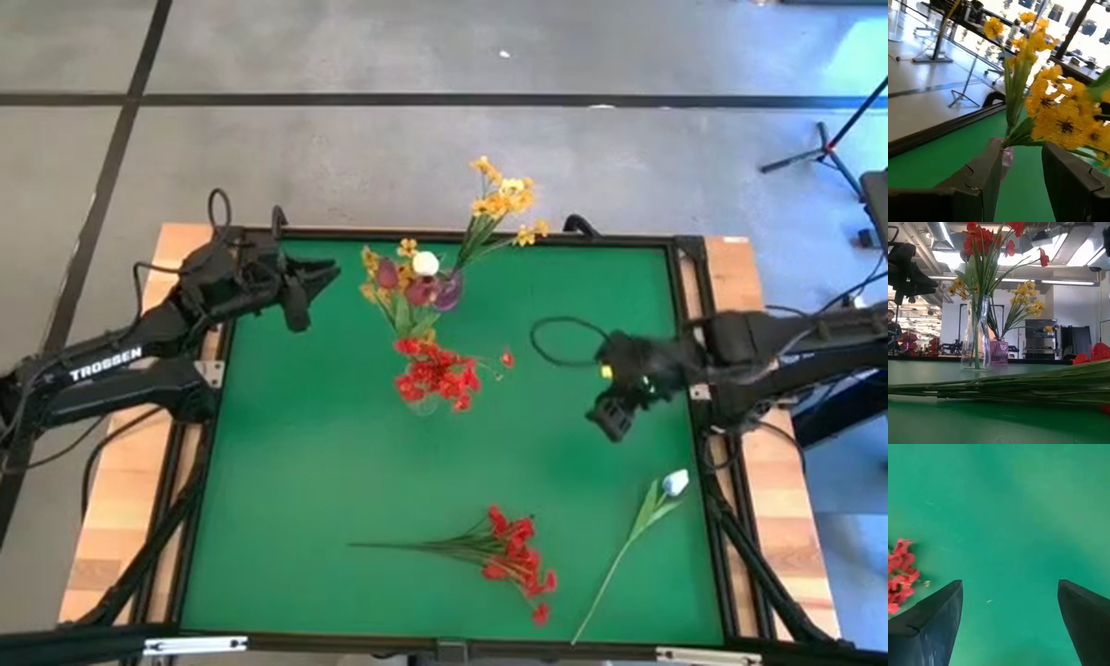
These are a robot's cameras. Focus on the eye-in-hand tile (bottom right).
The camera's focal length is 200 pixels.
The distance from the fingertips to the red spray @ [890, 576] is 256mm.
